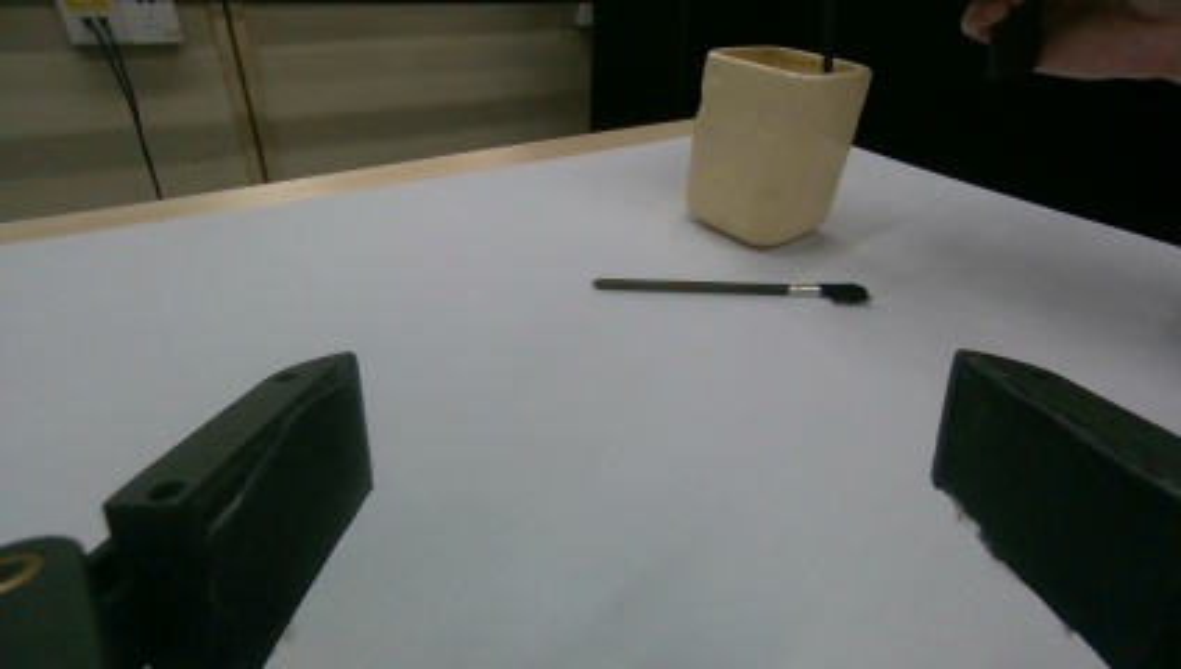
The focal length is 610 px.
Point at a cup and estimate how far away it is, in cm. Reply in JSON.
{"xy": [781, 107], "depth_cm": 34.3}
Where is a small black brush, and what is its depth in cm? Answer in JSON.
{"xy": [848, 294], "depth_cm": 34.8}
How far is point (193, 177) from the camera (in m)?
1.272
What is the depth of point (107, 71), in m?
1.098
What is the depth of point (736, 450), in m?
0.241
